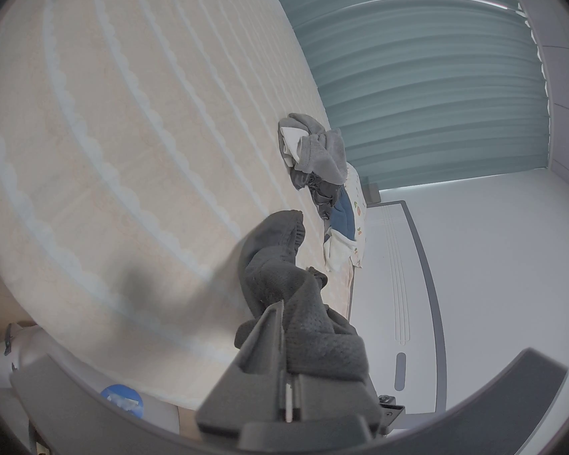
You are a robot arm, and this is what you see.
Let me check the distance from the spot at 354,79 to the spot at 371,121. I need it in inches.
About 15.2 in, straight-line.
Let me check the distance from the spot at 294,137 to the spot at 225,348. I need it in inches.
About 17.1 in, straight-line.
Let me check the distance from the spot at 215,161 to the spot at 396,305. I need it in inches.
About 35.8 in, straight-line.
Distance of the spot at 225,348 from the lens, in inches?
It's 7.8 in away.
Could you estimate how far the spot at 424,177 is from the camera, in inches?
53.3 in.
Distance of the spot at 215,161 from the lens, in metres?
Somewhere near 0.222 m.
